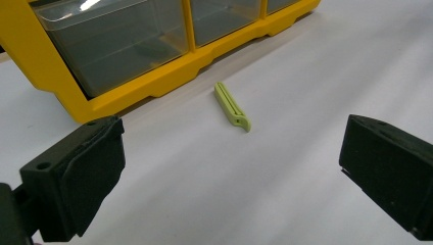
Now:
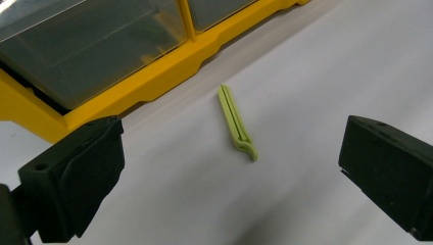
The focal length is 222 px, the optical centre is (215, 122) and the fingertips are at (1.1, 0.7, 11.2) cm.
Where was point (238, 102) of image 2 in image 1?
[232, 93]
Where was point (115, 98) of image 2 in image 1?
[131, 90]
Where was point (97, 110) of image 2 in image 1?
[115, 98]
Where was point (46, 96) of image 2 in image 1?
[79, 83]
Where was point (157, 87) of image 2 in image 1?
[163, 85]
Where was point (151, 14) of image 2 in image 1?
[157, 36]
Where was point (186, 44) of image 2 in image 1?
[187, 54]
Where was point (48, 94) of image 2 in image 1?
[81, 82]
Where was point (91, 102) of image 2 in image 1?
[110, 92]
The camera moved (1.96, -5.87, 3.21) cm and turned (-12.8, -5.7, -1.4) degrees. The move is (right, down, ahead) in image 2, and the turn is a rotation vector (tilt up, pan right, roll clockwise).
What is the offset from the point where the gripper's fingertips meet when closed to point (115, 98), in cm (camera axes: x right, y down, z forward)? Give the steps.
In image 1: (131, 90)
Lens distortion: small
Corrected for the turn = (131, 90) rotated by (12.8, 5.7, 1.4) degrees = (153, 37)
Shift in y = 37 − 98 = -61 px
Pixels from centre = 37 − 122 = -85 px
Depth = (focal length × move down − pixels from centre × move ahead) ÷ shift = (222 × (-5.87) − (-85) × 3.21) ÷ (-61) = (-1303.14 − (-272.85)) ÷ (-61) = -1030.29 ÷ (-61) = 16.9 cm
Right of the camera = (x − centre x) × depth ÷ focal length = (115 − 215) × 16.9 ÷ 222 = -7.6 cm
Down from the camera = (y − centre y) × depth ÷ focal length = (98 − 122) × 16.9 ÷ 222 = -1.8 cm
From the fingertips = (right, down, depth) − fingertips = (-7.6, -1.8, 16.9) − (1.1, 0.7, 11.2) = (-8.7, -2.5, 5.7) cm
Between the fingers? no
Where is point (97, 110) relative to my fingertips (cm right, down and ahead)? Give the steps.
In image 1: (115, 98)
Lens distortion: small
Corrected for the turn = (115, 98) rotated by (12.8, 5.7, 1.4) degrees = (137, 45)
Shift in y = 45 − 110 = -65 px
Pixels from centre = 45 − 122 = -77 px
Depth = (focal length × move down − pixels from centre × move ahead) ÷ shift = (222 × (-5.87) − (-77) × 3.21) ÷ (-65) = (-1303.14 − (-247.17)) ÷ (-65) = -1055.97 ÷ (-65) = 16.2 cm
Right of the camera = (x − centre x) × depth ÷ focal length = (97 − 215) × 16.2 ÷ 222 = -8.6 cm
Down from the camera = (y − centre y) × depth ÷ focal length = (110 − 122) × 16.2 ÷ 222 = -0.9 cm
From the fingertips = (right, down, depth) − fingertips = (-8.6, -0.9, 16.2) − (1.1, 0.7, 11.2) = (-9.7, -1.6, 5.0) cm
Between the fingers? no
